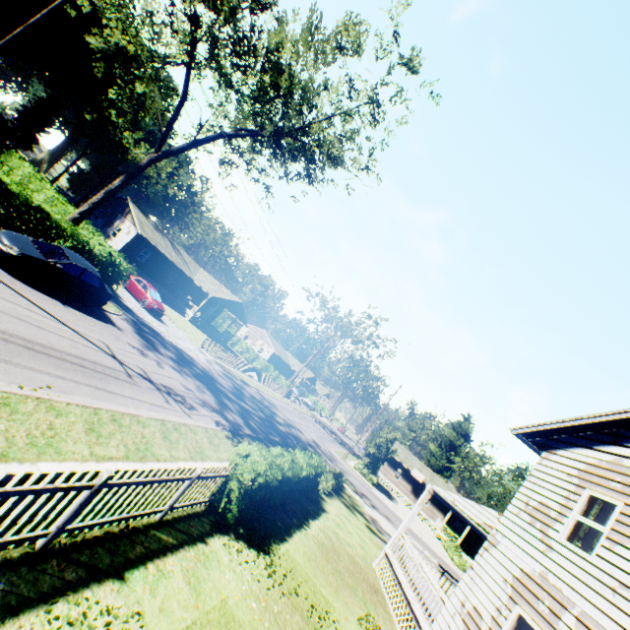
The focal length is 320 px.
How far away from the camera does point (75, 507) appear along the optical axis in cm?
455

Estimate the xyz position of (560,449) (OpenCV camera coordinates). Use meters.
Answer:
(7.95, 4.35, 10.20)

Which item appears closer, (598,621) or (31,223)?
(598,621)

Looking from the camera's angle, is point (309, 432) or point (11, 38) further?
point (309, 432)

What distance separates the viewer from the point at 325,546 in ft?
39.5

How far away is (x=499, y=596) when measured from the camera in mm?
8500

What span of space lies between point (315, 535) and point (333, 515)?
4.37 m

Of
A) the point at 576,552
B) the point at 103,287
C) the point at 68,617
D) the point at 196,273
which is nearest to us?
the point at 68,617

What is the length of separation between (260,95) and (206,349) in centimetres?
2167

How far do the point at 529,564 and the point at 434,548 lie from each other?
30.0m

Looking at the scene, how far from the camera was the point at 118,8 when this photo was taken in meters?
15.1

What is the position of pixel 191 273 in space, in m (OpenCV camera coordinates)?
(-17.23, -5.84, 43.94)

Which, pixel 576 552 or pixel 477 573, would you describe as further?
pixel 477 573

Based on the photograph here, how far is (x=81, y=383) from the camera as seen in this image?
8.99m

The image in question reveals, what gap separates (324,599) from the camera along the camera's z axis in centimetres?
884

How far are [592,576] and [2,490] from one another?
1106cm

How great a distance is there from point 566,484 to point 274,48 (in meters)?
21.0

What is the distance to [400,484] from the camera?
159 feet

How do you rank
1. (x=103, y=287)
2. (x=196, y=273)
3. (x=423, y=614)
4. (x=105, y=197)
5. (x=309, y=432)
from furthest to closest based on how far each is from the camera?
(x=196, y=273) → (x=309, y=432) → (x=105, y=197) → (x=103, y=287) → (x=423, y=614)

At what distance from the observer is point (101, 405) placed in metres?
8.85

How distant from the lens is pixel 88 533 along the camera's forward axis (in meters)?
5.20

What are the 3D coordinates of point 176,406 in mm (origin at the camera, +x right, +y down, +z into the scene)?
(-5694, 3749, 12969)

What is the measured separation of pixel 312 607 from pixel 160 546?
465cm
